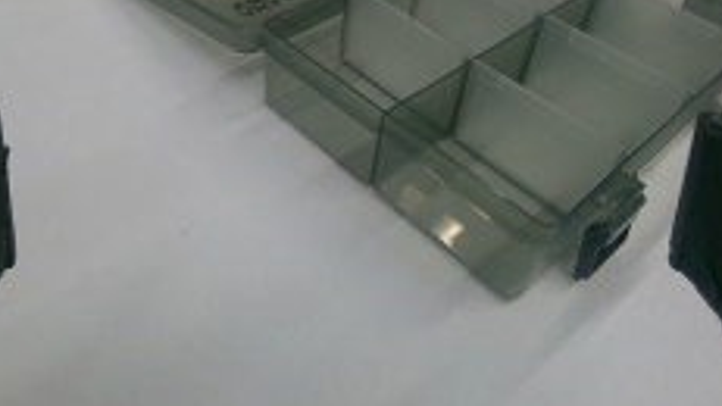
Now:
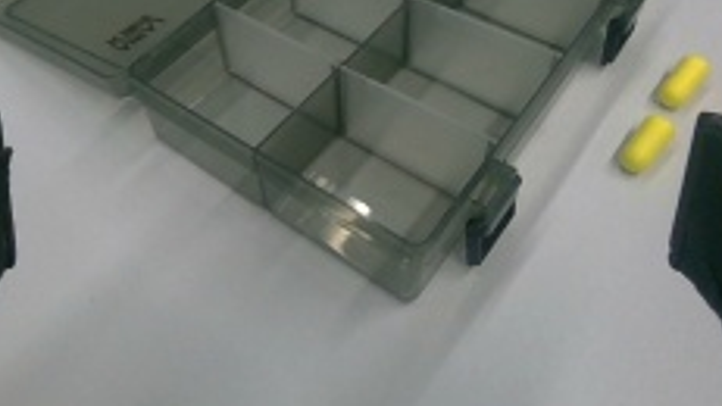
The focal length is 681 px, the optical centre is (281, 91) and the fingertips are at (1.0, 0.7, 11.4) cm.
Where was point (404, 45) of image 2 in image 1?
[524, 65]
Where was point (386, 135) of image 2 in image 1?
[496, 144]
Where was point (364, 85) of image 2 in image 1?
[494, 81]
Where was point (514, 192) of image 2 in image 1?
[635, 211]
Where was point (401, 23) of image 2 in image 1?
[528, 40]
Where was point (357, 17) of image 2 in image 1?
[482, 29]
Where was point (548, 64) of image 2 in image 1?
[682, 98]
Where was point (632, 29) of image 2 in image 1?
out of view
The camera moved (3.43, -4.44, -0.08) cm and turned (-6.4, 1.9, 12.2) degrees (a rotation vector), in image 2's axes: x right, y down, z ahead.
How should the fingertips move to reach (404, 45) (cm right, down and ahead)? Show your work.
In image 1: (524, 65)
Lens distortion: small
Corrected for the turn = (524, 65) rotated by (6.4, -1.9, -12.2) degrees = (483, -59)
Parallax in y = -59 − 45 = -104 px
Pixels from centre = -59 − 91 = -150 px
Depth = (focal length × move down − pixels from centre × move ahead) / parallax = (681 × (-4.44) − (-150) × (-0.08)) / (-104) = (-3023.64 − 12) / (-104) = -3035.64 / (-104) = 29.2 cm
Right of the camera = (x − centre x) × depth / focal length = (404 − 281) × 29.2 / 681 = 5.3 cm
Down from the camera = (y − centre y) × depth / focal length = (45 − 91) × 29.2 / 681 = -2.0 cm
Offset = (right, down, depth) − fingertips = (5.3, -2.0, 29.2) − (1.0, 0.7, 11.4) = (4.3, -2.7, 17.8) cm
Would the fingertips close on that exact spot? no
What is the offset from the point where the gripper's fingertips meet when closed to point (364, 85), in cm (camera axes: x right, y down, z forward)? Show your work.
In image 1: (494, 81)
Lens distortion: small
Corrected for the turn = (494, 81) rotated by (6.4, -1.9, -12.2) degrees = (457, -37)
Parallax in y = -37 − 85 = -122 px
Pixels from centre = -37 − 91 = -128 px
Depth = (focal length × move down − pixels from centre × move ahead) / parallax = (681 × (-4.44) − (-128) × (-0.08)) / (-122) = (-3023.64 − 10.24) / (-122) = -3033.88 / (-122) = 24.9 cm
Right of the camera = (x − centre x) × depth / focal length = (364 − 281) × 24.9 / 681 = 3.0 cm
Down from the camera = (y − centre y) × depth / focal length = (85 − 91) × 24.9 / 681 = -0.2 cm
Offset = (right, down, depth) − fingertips = (3.0, -0.2, 24.9) − (1.0, 0.7, 11.4) = (2.0, -0.9, 13.5) cm
Would the fingertips close on that exact spot? no
